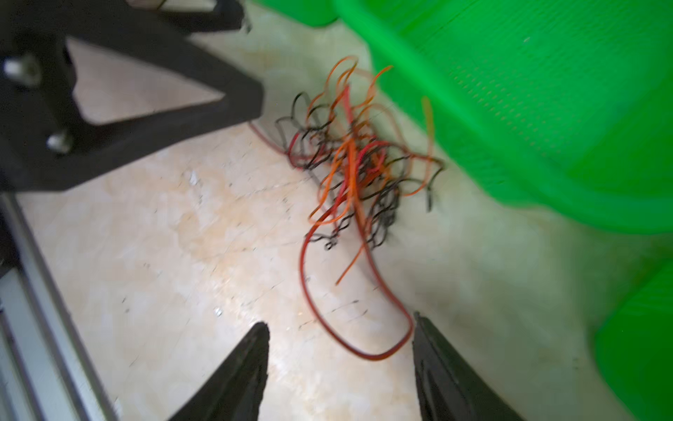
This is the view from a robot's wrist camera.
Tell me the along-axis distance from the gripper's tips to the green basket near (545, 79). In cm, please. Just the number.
19.9
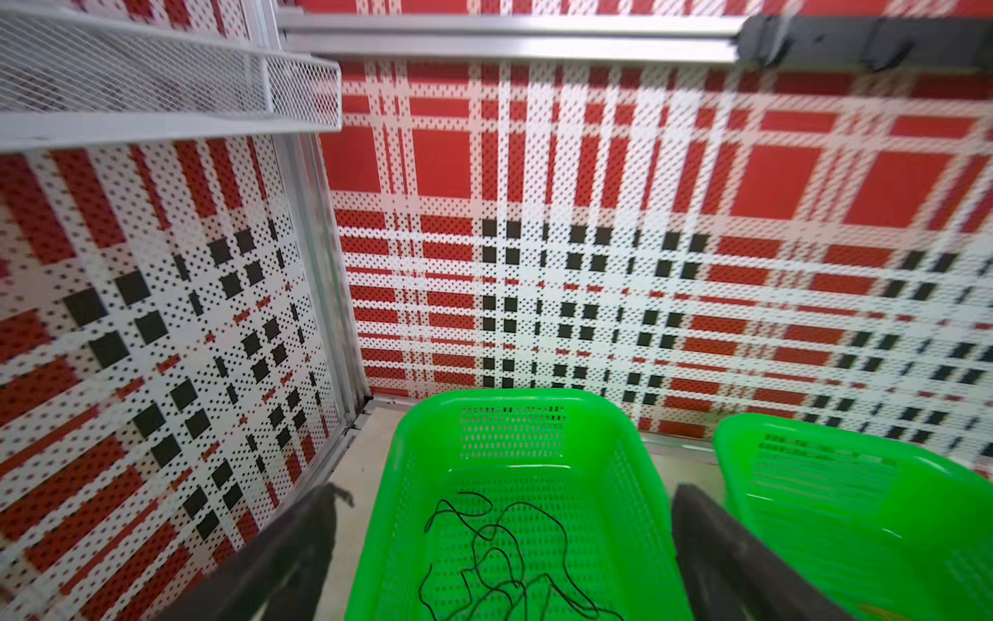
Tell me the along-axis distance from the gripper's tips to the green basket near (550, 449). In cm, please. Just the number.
26.4
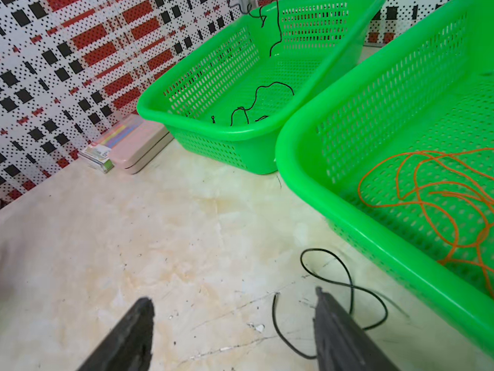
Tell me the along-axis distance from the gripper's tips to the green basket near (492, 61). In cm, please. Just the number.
28.4
